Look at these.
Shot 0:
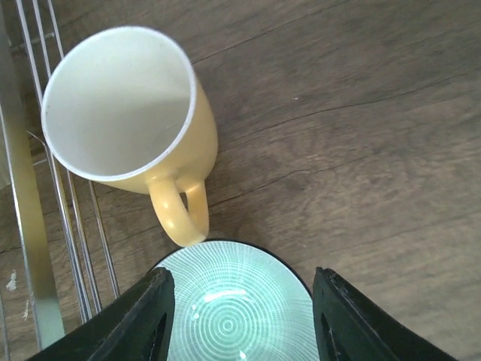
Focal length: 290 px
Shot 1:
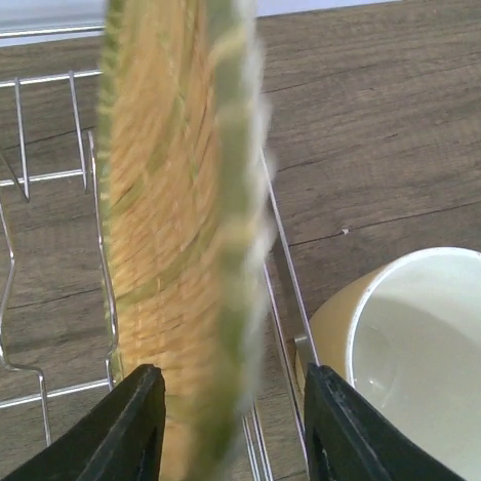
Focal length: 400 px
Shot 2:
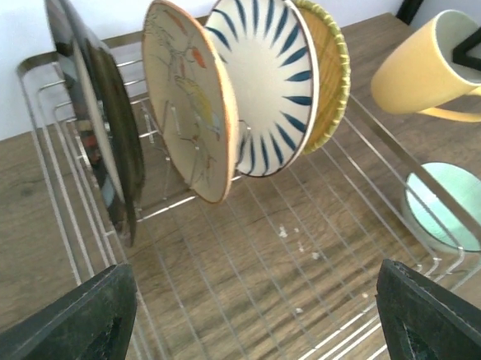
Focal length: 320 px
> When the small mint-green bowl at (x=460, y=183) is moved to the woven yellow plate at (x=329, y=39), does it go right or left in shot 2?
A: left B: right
A
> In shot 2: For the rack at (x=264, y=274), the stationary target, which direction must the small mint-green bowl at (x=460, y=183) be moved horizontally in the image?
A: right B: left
B
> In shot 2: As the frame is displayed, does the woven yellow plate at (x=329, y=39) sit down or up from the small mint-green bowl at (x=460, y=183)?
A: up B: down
A
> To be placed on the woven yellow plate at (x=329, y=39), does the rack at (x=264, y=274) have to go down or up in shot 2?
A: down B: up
B
